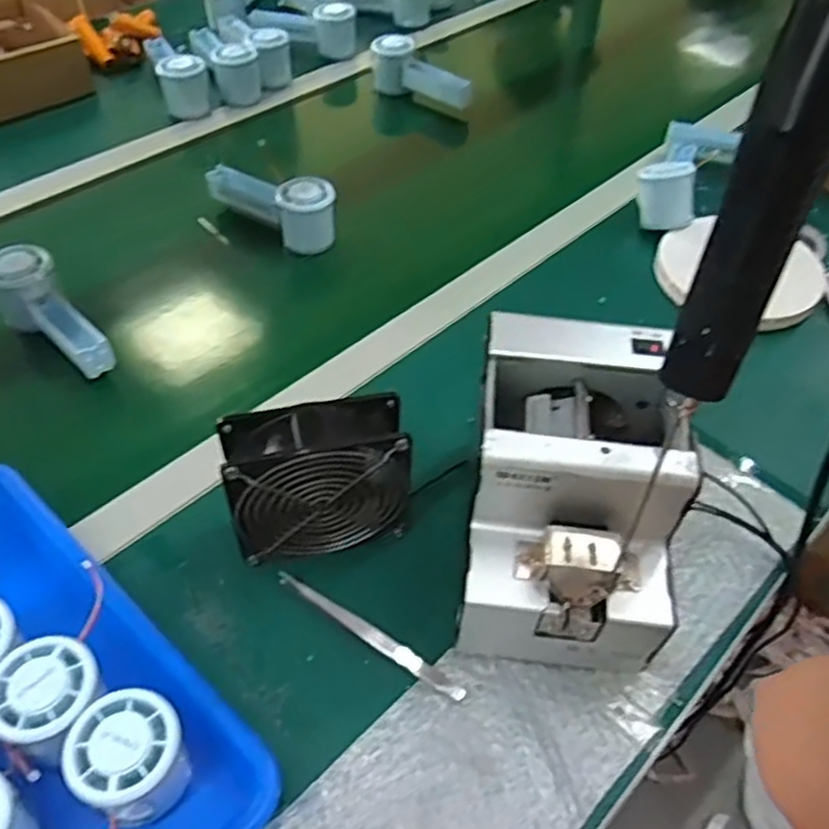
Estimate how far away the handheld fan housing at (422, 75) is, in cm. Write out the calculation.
Edge pixels: (371, 62), (471, 84)
Physical size parallel to the image plane ≈ 13.8 cm
Apparent size = sqrt((471 - 371)^2 + (84 - 62)^2) = 102 px
Focal length ≈ 740 px
Depth = focal length * physical size / apparent size = 740 * 13.8 / 102 = 100.1 cm
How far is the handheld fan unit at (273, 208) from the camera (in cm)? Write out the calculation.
Edge pixels: (207, 187), (335, 203)
Physical size parallel to the image plane ≈ 13.7 cm
Apparent size = sqrt((335 - 207)^2 + (203 - 187)^2) = 129 px
Depth = focal length * physical size / apparent size = 740 * 13.7 / 129 = 78.6 cm
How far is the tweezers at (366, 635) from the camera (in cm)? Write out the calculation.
Edge pixels: (278, 573), (465, 697)
Physical size parallel to the image plane ≈ 14.9 cm
Apparent size = sqrt((465 - 278)^2 + (697 - 573)^2) = 224 px
Depth = focal length * physical size / apparent size = 740 * 14.9 / 224 = 49.2 cm
